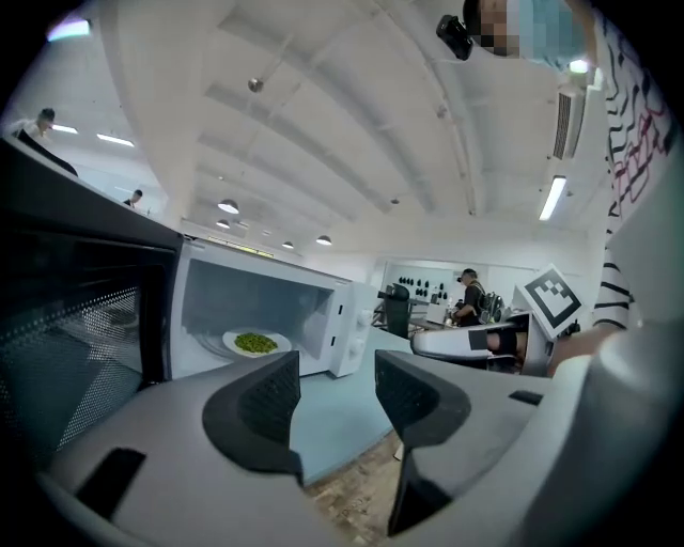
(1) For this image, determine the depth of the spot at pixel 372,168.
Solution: Its depth is about 326.2 centimetres.
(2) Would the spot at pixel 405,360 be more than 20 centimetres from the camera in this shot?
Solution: No.
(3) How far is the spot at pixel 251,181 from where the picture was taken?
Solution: Approximately 373.5 centimetres.
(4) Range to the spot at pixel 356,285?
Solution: 38.2 centimetres.
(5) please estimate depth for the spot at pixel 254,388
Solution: The camera is 6.3 centimetres from the spot at pixel 254,388.
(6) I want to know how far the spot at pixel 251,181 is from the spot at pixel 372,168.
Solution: I'd say 318.2 centimetres.
